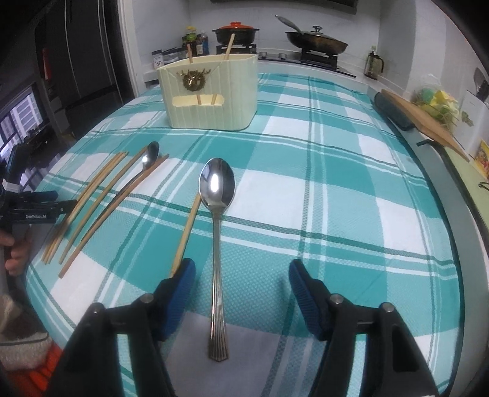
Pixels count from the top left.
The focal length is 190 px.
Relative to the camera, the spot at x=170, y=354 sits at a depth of eleven centimetres.
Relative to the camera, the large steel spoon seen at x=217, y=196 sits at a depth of nineteen centimetres.
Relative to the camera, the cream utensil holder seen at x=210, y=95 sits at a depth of twenty-five centimetres.
